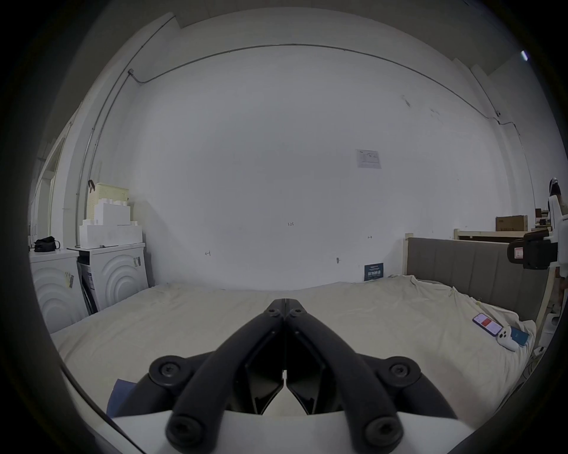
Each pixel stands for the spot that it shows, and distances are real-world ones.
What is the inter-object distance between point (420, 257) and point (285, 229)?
100.1 centimetres

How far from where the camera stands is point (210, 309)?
774 mm

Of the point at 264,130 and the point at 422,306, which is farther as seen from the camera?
the point at 264,130

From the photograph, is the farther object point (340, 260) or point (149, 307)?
point (340, 260)

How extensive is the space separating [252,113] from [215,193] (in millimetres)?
759

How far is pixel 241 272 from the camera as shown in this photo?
1183mm

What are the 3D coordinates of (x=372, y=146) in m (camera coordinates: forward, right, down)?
(1.186, 0.744, -0.684)

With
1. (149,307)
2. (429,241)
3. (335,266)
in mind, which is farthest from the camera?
(335,266)

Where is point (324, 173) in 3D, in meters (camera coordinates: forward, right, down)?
(1.188, 0.302, -0.402)

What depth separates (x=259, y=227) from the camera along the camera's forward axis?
1.188 m

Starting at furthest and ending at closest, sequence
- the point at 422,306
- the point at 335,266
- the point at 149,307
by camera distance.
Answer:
1. the point at 335,266
2. the point at 149,307
3. the point at 422,306

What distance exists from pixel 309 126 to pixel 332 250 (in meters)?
0.992

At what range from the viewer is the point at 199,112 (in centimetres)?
120.6

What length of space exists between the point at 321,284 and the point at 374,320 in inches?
23.72

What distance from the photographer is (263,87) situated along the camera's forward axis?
1198mm

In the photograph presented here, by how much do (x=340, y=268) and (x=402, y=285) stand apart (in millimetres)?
468

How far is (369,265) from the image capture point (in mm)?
1175

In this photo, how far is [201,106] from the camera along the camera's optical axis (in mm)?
1206

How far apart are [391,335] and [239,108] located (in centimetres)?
181.9

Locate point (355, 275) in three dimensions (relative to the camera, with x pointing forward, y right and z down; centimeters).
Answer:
(117.5, 54.1, 36.2)

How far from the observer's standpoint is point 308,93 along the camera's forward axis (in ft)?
3.917

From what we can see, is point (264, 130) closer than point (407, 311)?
No

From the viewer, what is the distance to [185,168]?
1.203 meters
